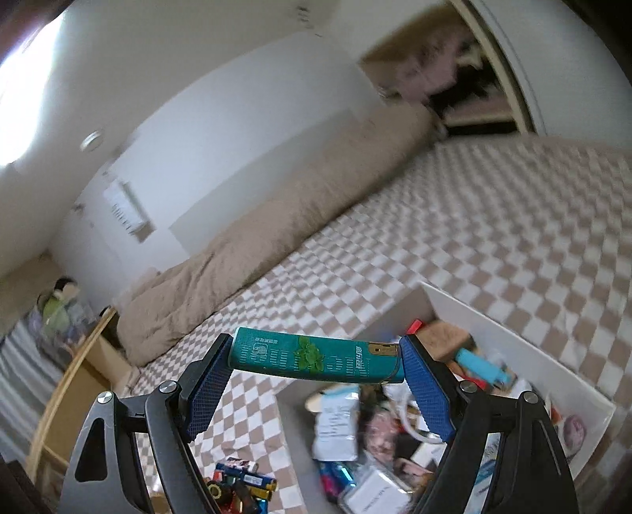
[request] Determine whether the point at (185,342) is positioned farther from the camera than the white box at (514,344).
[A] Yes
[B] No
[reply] A
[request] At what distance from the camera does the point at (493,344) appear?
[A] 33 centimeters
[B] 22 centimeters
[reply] B
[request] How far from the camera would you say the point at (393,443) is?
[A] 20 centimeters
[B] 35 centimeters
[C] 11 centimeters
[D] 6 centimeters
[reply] A
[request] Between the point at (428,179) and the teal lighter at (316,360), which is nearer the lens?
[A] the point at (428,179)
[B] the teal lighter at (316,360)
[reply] B
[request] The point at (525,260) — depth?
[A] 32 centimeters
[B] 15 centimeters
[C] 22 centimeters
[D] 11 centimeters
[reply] A
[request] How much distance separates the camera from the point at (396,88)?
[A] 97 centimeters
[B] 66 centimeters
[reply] A
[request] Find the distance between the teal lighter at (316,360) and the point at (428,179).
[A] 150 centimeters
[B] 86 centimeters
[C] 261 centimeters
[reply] B
